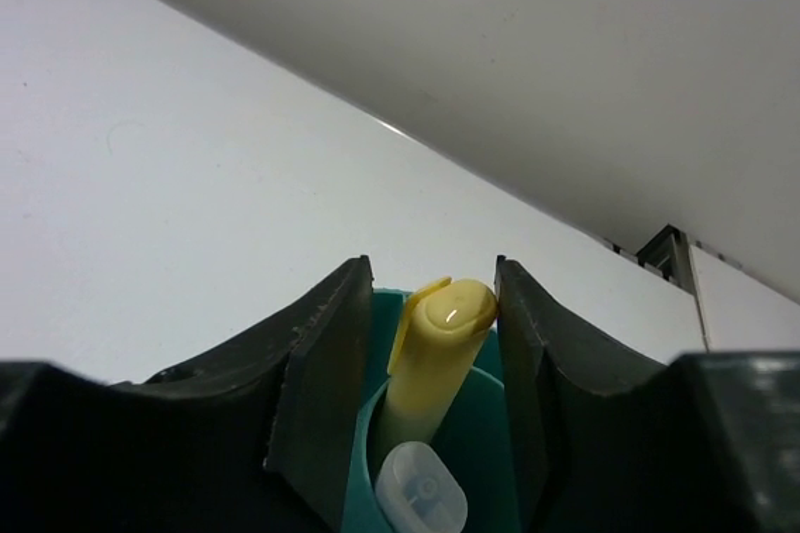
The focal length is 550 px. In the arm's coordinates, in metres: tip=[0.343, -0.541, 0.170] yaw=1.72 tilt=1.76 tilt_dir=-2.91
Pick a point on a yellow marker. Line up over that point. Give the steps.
Yellow marker: at (448, 316)
Where the gripper would land: (291, 503)
Gap right in the image ≈ 0.004 m
Gap up in the image ≈ -0.015 m (measured parallel to the ground, though from here the point appears above the landing spot)
Image right, in the arm's axes = (cos(yaw), sin(yaw)) = (cos(1.72), sin(1.72)) = (-0.149, 0.989)
Image up, in the arm's axes = (-sin(yaw), cos(yaw)) = (-0.989, -0.149)
Move = gap right · image right + gap up · image up = 0.004 · (-0.149, 0.989) + (-0.015) · (-0.989, -0.149) = (0.014, 0.006) m
Goal = tip + move = (0.343, -0.541) + (0.014, 0.006) = (0.357, -0.535) m
Distance to move = √(0.014² + 0.006²) = 0.015 m
Already lined up (within 0.02 m)? 0.015 < 0.02, so yes
